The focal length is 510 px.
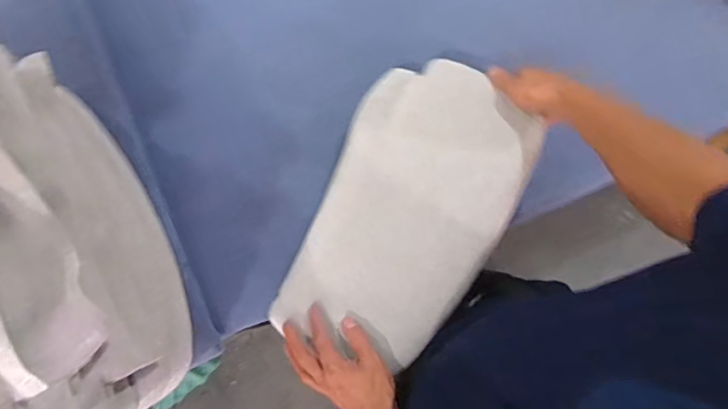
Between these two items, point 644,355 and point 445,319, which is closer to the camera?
point 644,355

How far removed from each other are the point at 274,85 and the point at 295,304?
0.400 m

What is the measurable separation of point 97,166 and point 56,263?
0.237m

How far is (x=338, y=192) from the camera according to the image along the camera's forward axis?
68.1 centimetres

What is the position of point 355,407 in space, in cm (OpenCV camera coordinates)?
(-1.0, 23.6, 58.9)

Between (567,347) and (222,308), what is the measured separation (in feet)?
1.530

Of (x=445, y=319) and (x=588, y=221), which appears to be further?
(x=588, y=221)

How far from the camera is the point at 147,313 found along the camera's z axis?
541mm

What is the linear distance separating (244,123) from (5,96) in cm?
38.2

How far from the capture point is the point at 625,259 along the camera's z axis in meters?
1.347

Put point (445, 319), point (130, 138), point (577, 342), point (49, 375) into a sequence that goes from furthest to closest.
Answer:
point (130, 138) → point (445, 319) → point (577, 342) → point (49, 375)

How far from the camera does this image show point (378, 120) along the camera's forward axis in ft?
2.270

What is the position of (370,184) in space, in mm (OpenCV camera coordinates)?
(8, -27, 673)

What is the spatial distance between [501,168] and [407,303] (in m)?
0.211

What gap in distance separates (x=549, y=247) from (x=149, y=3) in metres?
1.243

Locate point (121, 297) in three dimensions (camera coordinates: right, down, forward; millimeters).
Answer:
(-241, 93, 504)

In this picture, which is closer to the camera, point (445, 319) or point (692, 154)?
point (692, 154)

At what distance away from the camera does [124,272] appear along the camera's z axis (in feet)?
1.740

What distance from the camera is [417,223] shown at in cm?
66.2

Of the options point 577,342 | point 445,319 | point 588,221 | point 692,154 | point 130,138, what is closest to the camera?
point 692,154

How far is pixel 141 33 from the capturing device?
814mm

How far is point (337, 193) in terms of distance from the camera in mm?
682

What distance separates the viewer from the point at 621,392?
456 mm
